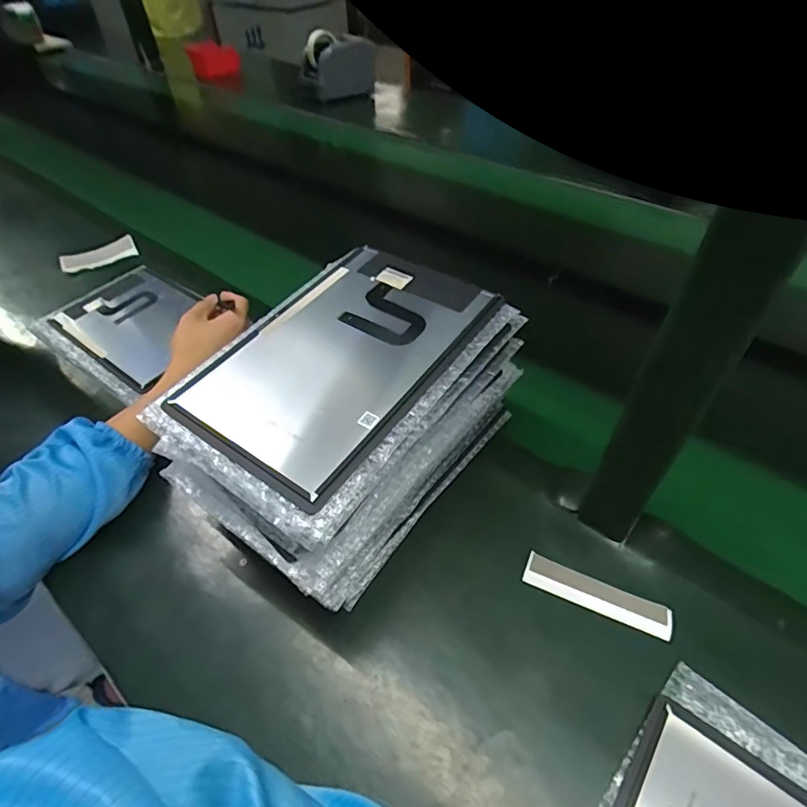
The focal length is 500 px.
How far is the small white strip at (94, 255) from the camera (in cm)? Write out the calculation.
Opposite edges: (60, 269), (135, 244)
Real size ~ 11.6 cm
Apparent size = sqrt((135 - 60)**2 + (269 - 244)**2) = 79 px
Depth = focal length * real size / apparent size = 500 * 11.6 / 79 = 73.4 cm
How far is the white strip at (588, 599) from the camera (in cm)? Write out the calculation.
Opposite edges: (525, 566), (673, 627)
Real size ~ 13.2 cm
Apparent size = sqrt((673 - 525)**2 + (627 - 566)**2) = 160 px
Depth = focal length * real size / apparent size = 500 * 13.2 / 160 = 41.2 cm
